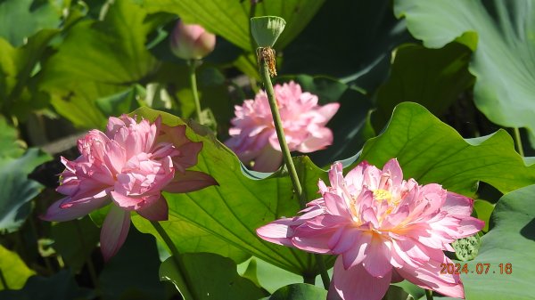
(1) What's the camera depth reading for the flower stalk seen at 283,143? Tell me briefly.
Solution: It's about 1.42 meters away.
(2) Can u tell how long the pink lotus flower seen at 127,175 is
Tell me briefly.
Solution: I make the pink lotus flower seen at 127,175 about 0.20 meters.
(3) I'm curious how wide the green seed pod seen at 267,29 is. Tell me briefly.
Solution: Probably around 0.04 meters.
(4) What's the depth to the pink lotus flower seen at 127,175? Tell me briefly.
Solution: Close to 1.47 meters.
